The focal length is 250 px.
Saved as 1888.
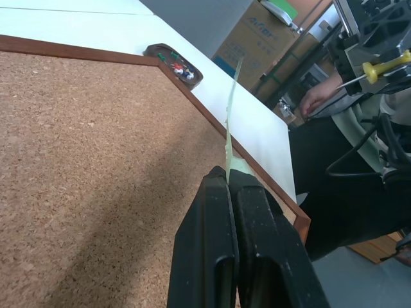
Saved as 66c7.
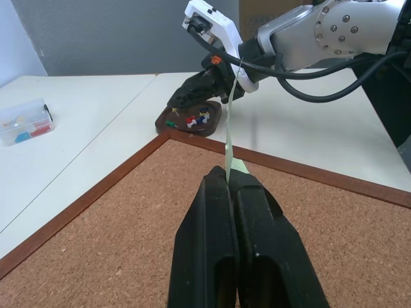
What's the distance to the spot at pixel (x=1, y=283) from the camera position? approximately 0.20 m
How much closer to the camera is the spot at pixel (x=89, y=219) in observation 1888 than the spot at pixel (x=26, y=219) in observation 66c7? 0.13 m
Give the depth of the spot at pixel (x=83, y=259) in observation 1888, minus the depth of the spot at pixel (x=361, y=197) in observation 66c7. -0.10 m
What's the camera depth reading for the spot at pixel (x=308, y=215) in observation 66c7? approximately 0.22 m
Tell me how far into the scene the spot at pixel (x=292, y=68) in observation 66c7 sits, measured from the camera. approximately 0.28 m
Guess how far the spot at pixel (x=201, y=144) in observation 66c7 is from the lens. approximately 0.32 m
